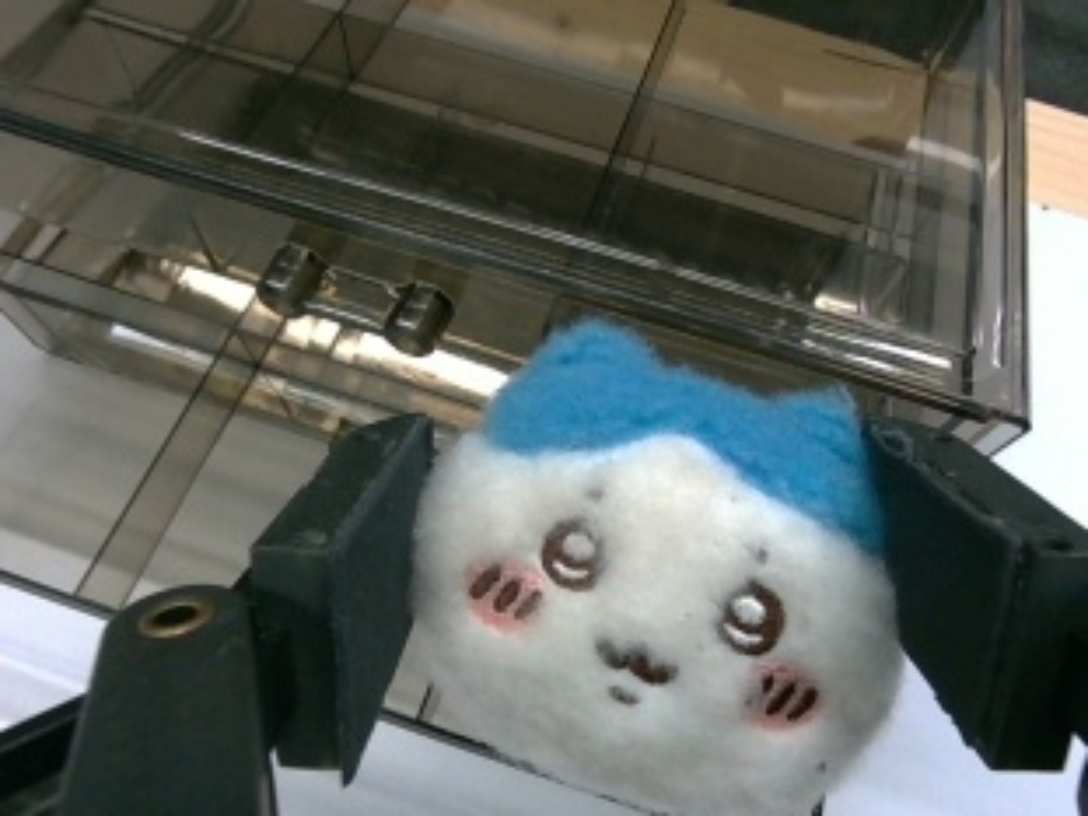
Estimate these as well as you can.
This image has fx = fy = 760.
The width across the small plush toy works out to 0.05m.
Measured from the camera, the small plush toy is 0.07m away.
